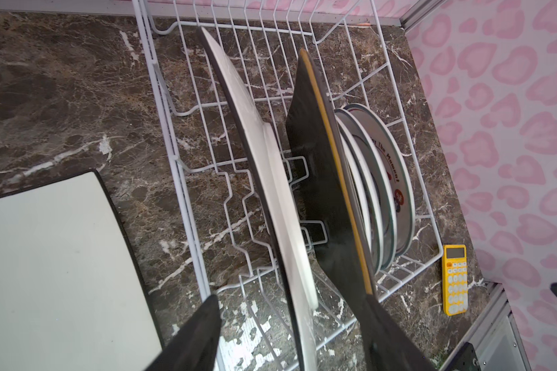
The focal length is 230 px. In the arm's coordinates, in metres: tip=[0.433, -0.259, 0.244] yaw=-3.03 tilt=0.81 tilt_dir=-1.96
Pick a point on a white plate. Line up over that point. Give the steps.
White plate: pixel (363, 181)
Going straight down, the gripper lands at: (206, 256)
Gap right in the picture ≈ 0.100 m
Gap up in the picture ≈ 0.070 m
Picture right, in the arm's axes = (cos(yaw), sin(yaw)) = (cos(-3.03), sin(-3.03)) = (-0.994, -0.111)
Picture up, in the arm's axes = (-sin(yaw), cos(yaw)) = (0.111, -0.994)
Move = gap right × picture right + gap up × picture up = 0.100 × (-0.994, -0.111) + 0.070 × (0.111, -0.994) = (-0.092, -0.081) m
Target = tip + move = (0.433, -0.259) + (-0.092, -0.081) = (0.341, -0.340) m
Length of the move = √((-0.092)² + (-0.081)²) = 0.123 m
Lined up already (within 0.02 m)? 0.123 ≥ 0.02, so no
